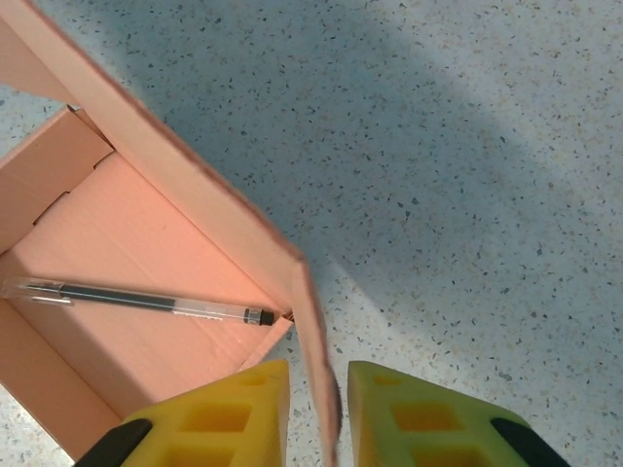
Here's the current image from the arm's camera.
From this vantage point, how far off is the dark pen at pixel [146, 300], in inches? 8 inches.
Compute the norm of the vector from the spot at pixel [188, 224] to the spot at pixel [353, 284]. Measure in inches. 4 inches.
Give me the range from the camera to the spot at pixel [348, 277]. Measure in inches. 8 inches.
Taking depth into account, what's the distance between the spot at pixel [99, 20] and the box floor at pixel [117, 243], in inches? 6 inches.
Judging from the image, how far is the spot at pixel [348, 277] from the dark pen at pixel [146, 300], in inches? 4 inches.
What's the z-distance of the box floor at pixel [117, 243] from the camera, in inches? 8 inches.
